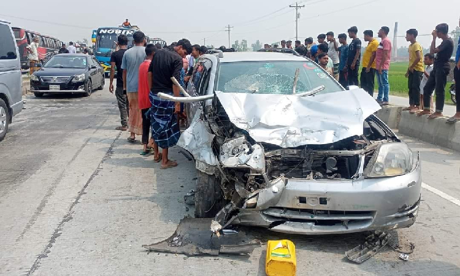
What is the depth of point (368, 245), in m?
3.69
